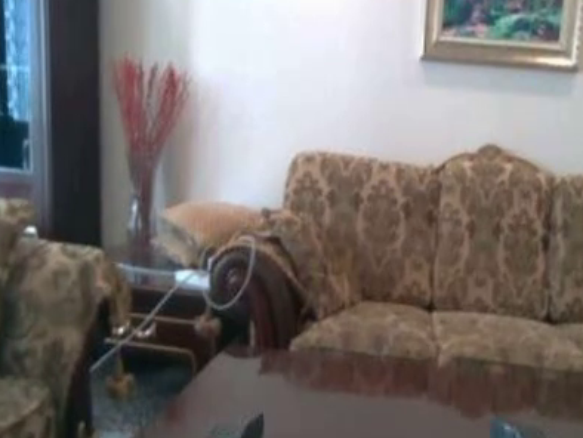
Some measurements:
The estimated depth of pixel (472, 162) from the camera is 2.27 m.
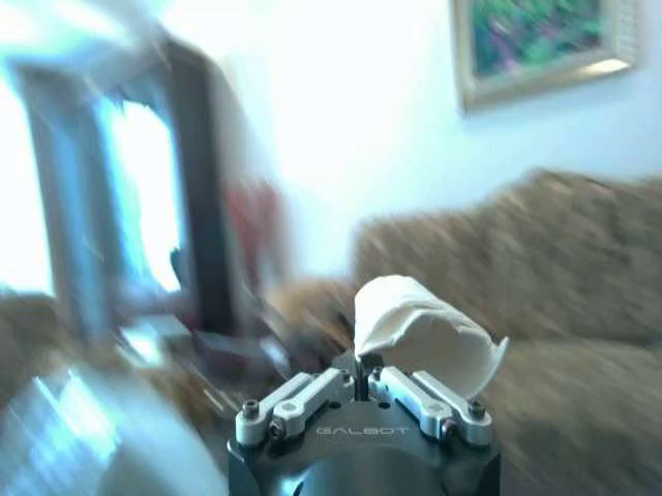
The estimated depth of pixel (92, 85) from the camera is 2.61 m.
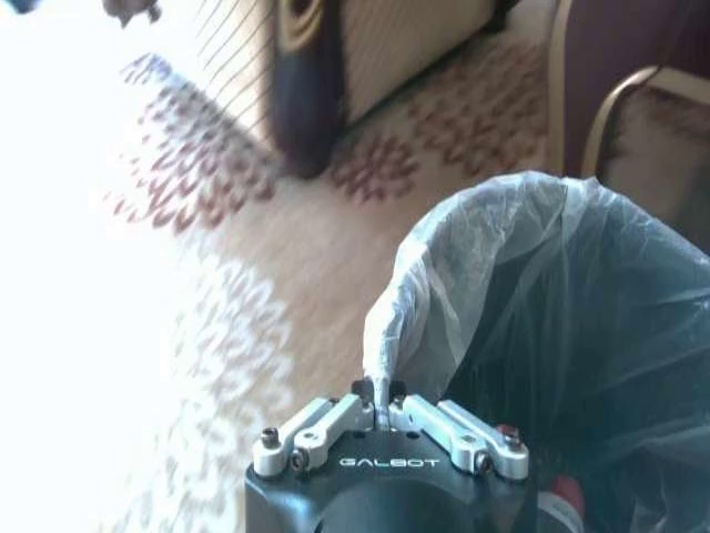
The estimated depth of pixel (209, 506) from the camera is 0.48 m.
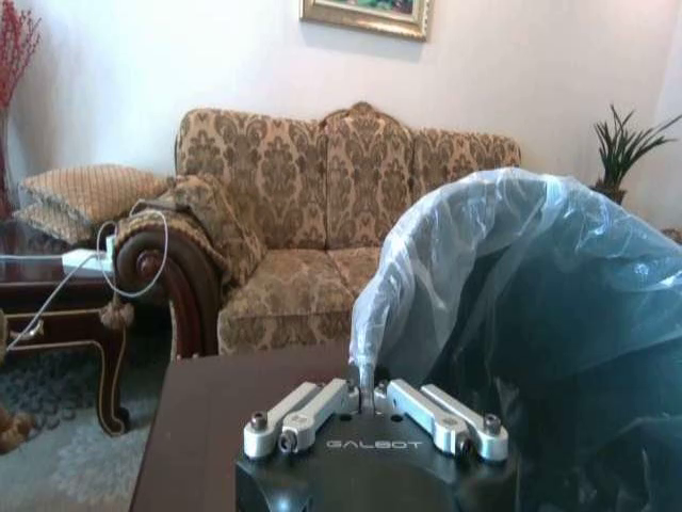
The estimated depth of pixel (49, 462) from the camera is 1.23 m.
